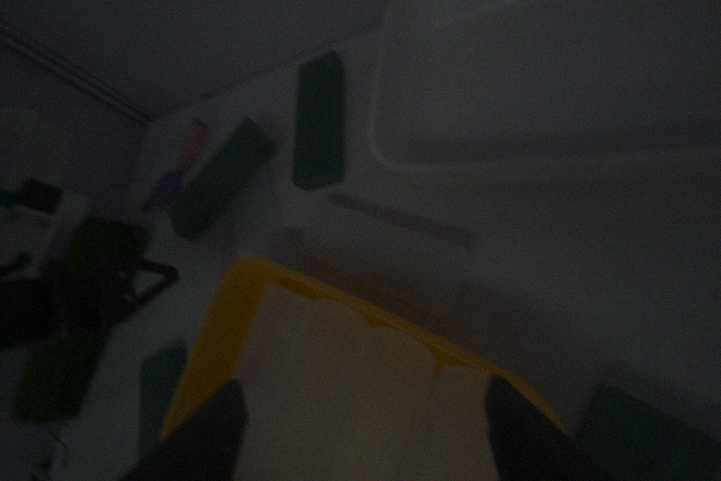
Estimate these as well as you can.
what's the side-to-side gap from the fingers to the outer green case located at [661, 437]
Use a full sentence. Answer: Centering the tool tip on the outer green case located at [661, 437] calls for a sideways translation of 19.7 cm to the right.
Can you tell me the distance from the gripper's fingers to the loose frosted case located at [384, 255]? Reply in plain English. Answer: Straight-line range from the fingertips to the loose frosted case located at [384, 255]: 20.4 cm.
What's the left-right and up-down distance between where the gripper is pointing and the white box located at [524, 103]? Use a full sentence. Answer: To point right at the white box located at [524, 103], I need to shift 17.2 cm to the right and 7.6 cm up.
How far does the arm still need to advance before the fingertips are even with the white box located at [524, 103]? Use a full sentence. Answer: Moving straight along its axis, the tool tip reaches the level of the white box located at [524, 103] after 26.0 cm.
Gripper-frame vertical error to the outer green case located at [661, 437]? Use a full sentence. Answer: Relative to where the jaws point in the wrist view, the outer green case located at [661, 437] is 10.4 cm down.
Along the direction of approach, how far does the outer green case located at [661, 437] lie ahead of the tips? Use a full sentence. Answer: In the pointing direction, the distance still to close between the jaws and the outer green case located at [661, 437] is 4.6 cm.
